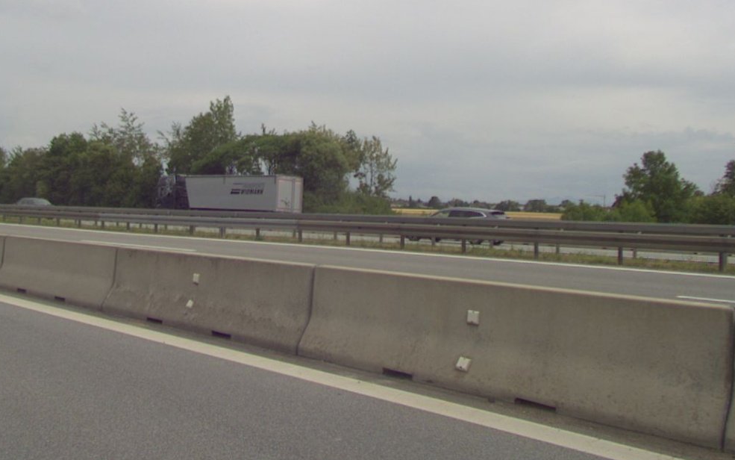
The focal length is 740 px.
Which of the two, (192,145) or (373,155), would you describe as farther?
(192,145)

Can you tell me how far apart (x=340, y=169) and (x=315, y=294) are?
56.2 m

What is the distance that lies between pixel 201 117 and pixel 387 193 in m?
20.5

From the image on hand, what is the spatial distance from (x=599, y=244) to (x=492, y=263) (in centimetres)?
236

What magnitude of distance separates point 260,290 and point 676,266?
12.9 meters

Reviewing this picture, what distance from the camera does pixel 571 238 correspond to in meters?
18.5

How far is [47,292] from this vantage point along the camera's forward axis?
10124 millimetres

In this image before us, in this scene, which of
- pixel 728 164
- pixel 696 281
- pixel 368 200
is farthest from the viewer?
pixel 728 164

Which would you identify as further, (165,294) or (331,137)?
(331,137)

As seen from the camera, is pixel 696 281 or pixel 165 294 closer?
pixel 165 294

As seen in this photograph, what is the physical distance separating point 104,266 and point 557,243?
12.1 metres

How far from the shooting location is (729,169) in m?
69.7

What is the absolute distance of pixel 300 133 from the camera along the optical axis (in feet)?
218

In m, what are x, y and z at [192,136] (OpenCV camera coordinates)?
(-17.70, -9.19, 73.22)

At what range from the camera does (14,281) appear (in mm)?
10912

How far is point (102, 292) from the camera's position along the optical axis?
30.6 feet

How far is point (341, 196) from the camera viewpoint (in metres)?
66.9

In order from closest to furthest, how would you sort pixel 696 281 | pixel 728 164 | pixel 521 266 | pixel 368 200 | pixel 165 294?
1. pixel 165 294
2. pixel 696 281
3. pixel 521 266
4. pixel 368 200
5. pixel 728 164

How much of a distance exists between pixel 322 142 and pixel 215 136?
12.9m

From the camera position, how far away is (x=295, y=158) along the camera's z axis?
63.5 meters

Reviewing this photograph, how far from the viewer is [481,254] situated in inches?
806

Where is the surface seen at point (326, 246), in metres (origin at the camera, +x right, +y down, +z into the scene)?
(-1.38, 0.48, 24.11)

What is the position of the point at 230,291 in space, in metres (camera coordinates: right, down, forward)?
(-1.47, 0.65, 7.88)
